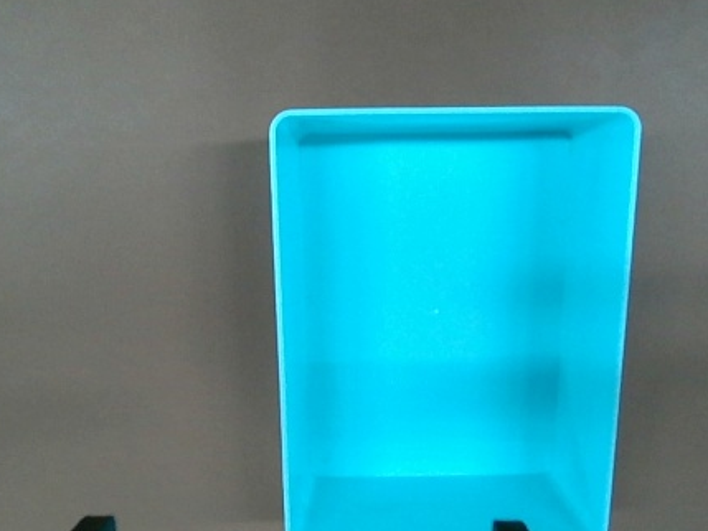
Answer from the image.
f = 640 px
### How far away does the cyan bin at 453,328 sit from the point where this was shot?
About 50.8 cm.

### Depth reading at the point at 256,195?
About 48.8 cm.

### Has the point at 221,61 got more than 20 cm of space between it and the camera? True or false?
True.

### Please determine how far apart the cyan bin at 453,328 and the point at 698,500 are.
About 25.9 cm.

### From the camera, how far is the point at 367,157?
About 47.8 cm.

### What's the as-the-crow-flies distance from the point at 570,488 to the point at 221,61?
About 41.1 cm.

